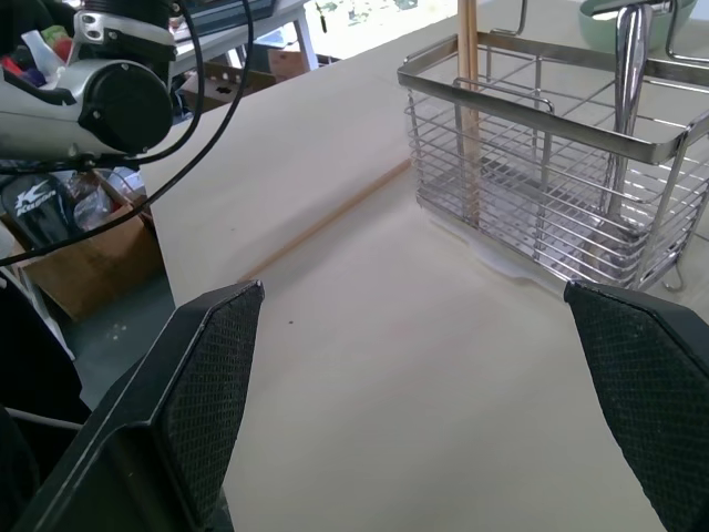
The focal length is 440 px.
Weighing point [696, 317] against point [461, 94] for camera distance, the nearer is point [696, 317].
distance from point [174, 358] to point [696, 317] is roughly 8.5 centimeters
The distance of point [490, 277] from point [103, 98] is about 31.5 centimeters.
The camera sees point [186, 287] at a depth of 41.6 centimeters.
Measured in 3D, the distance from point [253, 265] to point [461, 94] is 24.1 centimeters.
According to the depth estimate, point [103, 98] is 30.6 centimeters from the camera.
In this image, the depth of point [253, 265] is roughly 41.9 centimeters.
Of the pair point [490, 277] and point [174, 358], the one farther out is point [490, 277].
